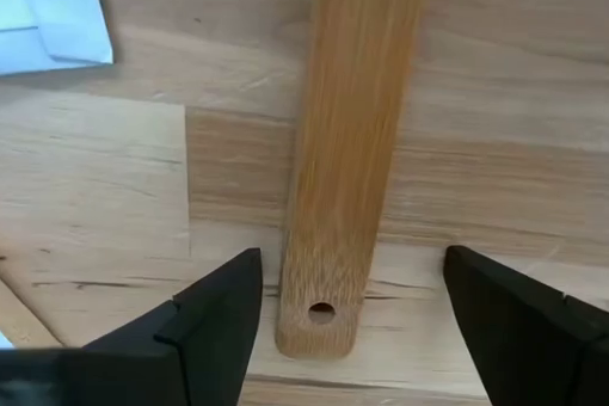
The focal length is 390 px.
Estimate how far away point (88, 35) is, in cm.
7.9
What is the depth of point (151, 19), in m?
0.080
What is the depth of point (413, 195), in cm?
9.4
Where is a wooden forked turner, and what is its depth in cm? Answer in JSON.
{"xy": [367, 10], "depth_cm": 7.2}
